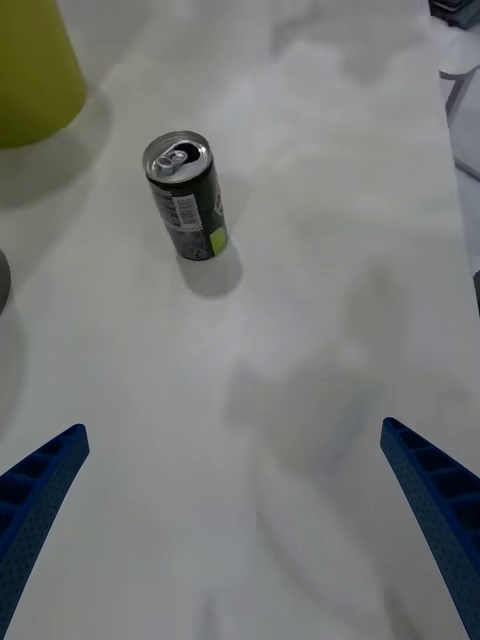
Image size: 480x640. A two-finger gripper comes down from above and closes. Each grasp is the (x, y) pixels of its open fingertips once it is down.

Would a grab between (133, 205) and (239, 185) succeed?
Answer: Yes

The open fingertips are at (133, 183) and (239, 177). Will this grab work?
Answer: Yes

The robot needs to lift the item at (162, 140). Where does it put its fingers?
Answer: [[140, 197], [229, 173]]

